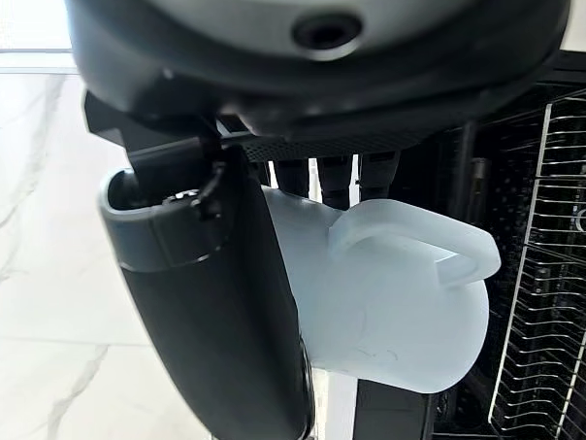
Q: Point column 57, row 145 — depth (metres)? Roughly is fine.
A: I'd estimate 0.78 metres.
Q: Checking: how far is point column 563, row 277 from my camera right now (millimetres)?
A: 371 millimetres or so.
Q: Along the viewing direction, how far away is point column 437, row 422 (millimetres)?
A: Close to 413 millimetres.
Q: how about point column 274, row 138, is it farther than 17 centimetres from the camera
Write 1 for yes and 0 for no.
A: 0
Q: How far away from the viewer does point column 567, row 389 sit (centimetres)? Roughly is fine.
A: I'd say 39 centimetres.
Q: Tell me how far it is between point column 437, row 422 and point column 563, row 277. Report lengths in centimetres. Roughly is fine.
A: roughly 26 centimetres
